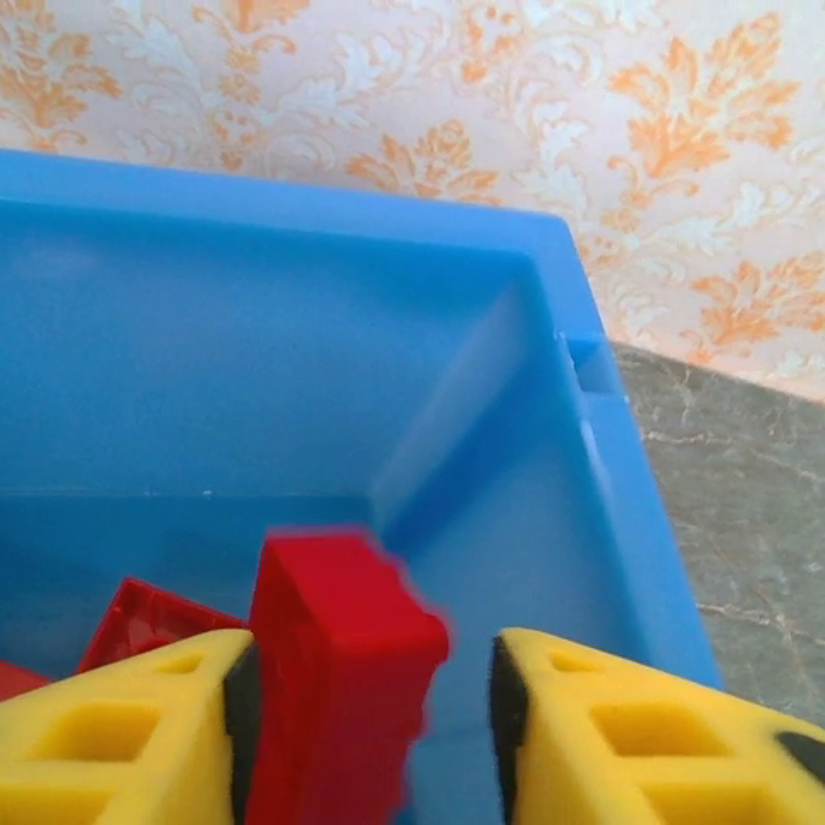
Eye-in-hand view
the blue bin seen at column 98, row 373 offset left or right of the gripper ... left 6.0 centimetres
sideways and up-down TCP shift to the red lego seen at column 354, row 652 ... left 0.3 centimetres / up 0.3 centimetres
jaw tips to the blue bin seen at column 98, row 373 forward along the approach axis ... 6.4 centimetres
